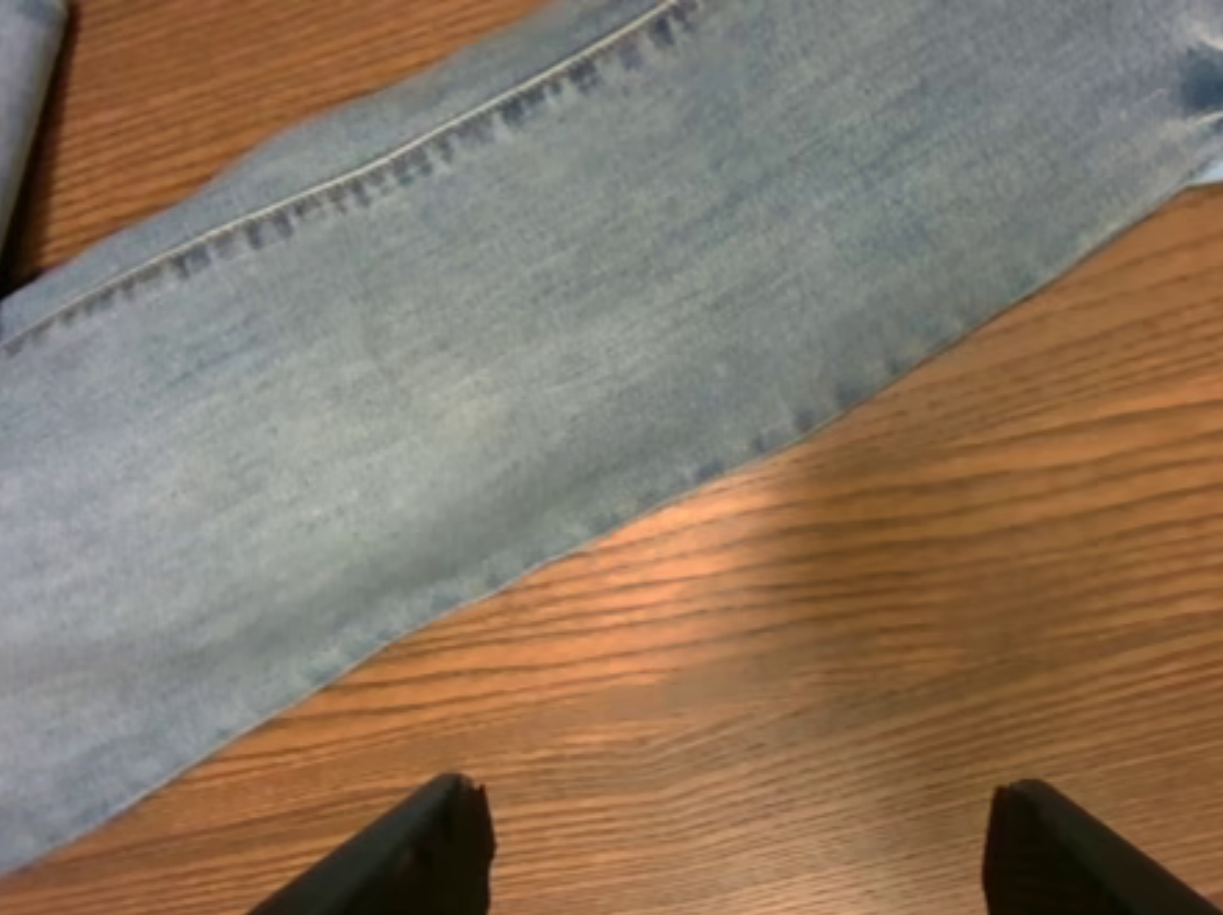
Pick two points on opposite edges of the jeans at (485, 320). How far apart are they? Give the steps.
Physical span ≈ 16.0 cm
Opposite edges: (365, 101), (602, 531)
Apparent span = sqrt((602 - 365)^2 + (531 - 101)^2) = 491 px
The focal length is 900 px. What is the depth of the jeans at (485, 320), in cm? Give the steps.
Depth = focal length * physical span / apparent span = 900 * 16.0 / 491 = 29.3 cm
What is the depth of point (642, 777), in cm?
30.7
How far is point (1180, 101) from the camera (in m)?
0.26
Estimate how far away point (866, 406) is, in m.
0.29
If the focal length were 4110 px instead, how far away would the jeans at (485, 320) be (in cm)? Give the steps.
Depth = focal length * physical span / apparent span = 4110 * 16.0 / 491 = 133.9 cm
